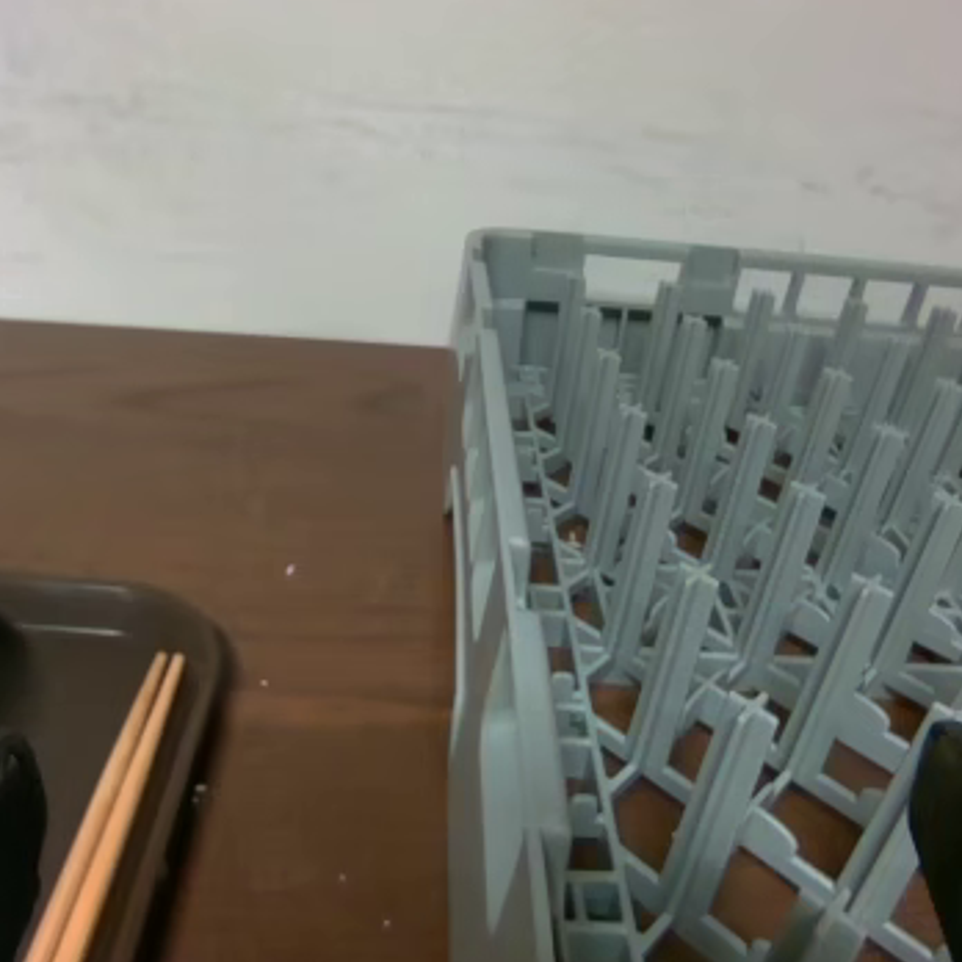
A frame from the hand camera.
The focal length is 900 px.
Input: For alignment with the wooden chopstick at (73,872), would you move the gripper left or right?
A) right
B) left
Output: B)
Input: Check whether the brown serving tray at (56,642) lies right of the TCP.
A) No
B) Yes
Output: A)
Input: How far is it, along the gripper's heading, from the fingertips to the wooden chopstick at (73,872)?
A) 5 centimeters
B) 22 centimeters
C) 3 centimeters
D) 11 centimeters
Output: D)
Input: What's the remaining forward stroke to the brown serving tray at (56,642)?
A) 10 centimeters
B) 14 centimeters
C) 21 centimeters
D) 6 centimeters
Output: C)
